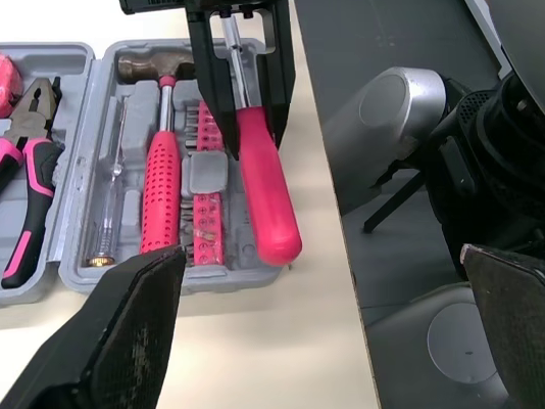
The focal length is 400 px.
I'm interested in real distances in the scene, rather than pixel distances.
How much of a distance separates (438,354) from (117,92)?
29.2 cm

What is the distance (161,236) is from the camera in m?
0.222

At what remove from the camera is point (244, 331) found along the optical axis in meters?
0.216

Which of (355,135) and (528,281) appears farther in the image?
(355,135)

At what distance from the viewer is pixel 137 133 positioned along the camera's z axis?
0.858ft

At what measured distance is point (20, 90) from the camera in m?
0.294

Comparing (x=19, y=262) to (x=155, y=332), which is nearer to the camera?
(x=155, y=332)

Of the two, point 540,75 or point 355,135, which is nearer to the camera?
point 540,75

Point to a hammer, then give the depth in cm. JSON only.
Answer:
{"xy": [160, 192], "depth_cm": 23.8}

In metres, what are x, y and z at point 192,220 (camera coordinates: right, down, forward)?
(-0.046, 0.009, 0.234)

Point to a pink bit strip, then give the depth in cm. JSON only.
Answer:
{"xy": [207, 225], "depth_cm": 22.7}

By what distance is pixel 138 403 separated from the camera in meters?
0.069

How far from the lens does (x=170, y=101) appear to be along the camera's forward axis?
11.06 inches

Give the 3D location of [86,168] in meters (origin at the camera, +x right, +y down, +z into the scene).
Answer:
(-0.110, -0.021, 0.242)

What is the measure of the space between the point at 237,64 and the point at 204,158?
2.41 inches

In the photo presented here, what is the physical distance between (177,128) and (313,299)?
0.146 metres

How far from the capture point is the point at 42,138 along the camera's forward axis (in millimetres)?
257

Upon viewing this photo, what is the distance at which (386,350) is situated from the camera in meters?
0.313

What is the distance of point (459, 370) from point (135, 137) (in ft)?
0.866
